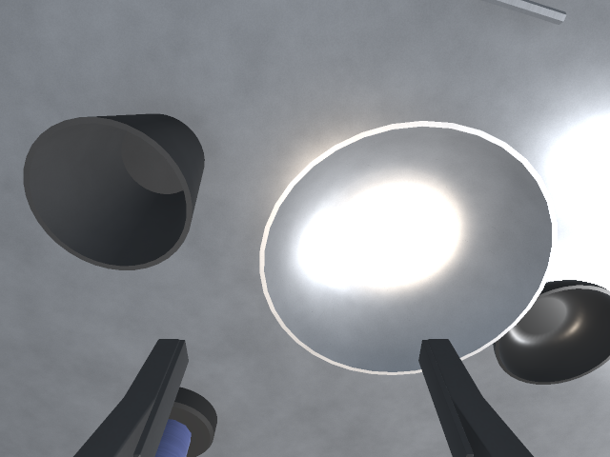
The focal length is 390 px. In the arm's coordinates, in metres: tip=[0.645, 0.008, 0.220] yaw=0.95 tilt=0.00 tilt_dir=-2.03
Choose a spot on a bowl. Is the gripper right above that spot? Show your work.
Bowl: pixel (407, 246)
Going straight down, the gripper lands at: (304, 198)
Offset right in the picture ≈ 0.080 m
Offset up in the picture ≈ -0.048 m
Picture right, in the arm's axes = (cos(yaw), sin(yaw)) = (cos(0.95), sin(0.95)) = (0.582, 0.813)
Picture up, in the arm's axes = (-sin(yaw), cos(yaw)) = (-0.813, 0.582)
Move = offset right · picture right + offset up · picture up = 0.080 · (0.582, 0.813) + (-0.048) · (-0.813, 0.582) = (0.086, 0.037) m
Goal = tip + move = (0.645, 0.008) + (0.086, 0.037) = (0.731, 0.045) m
Distance to move = √(0.086² + 0.037²) = 0.094 m
Lined up (within 0.02 m)? 0.094 ≥ 0.02, so no
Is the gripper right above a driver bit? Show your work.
Driver bit: pixel (532, 9)
Going straight down, the gripper lands at: (304, 198)
Offset right in the picture ≈ 0.134 m
Offset up in the picture ≈ 0.113 m
Picture right, in the arm's axes = (cos(yaw), sin(yaw)) = (cos(0.95), sin(0.95)) = (0.582, 0.813)
Picture up, in the arm's axes = (-sin(yaw), cos(yaw)) = (-0.813, 0.582)
Move = offset right · picture right + offset up · picture up = 0.134 · (0.582, 0.813) + 0.113 · (-0.813, 0.582) = (-0.014, 0.175) m
Goal = tip + move = (0.645, 0.008) + (-0.014, 0.175) = (0.631, 0.183) m
Distance to move = √((-0.014)² + 0.175²) = 0.176 m
Lined up (within 0.02 m)? 0.176 ≥ 0.02, so no
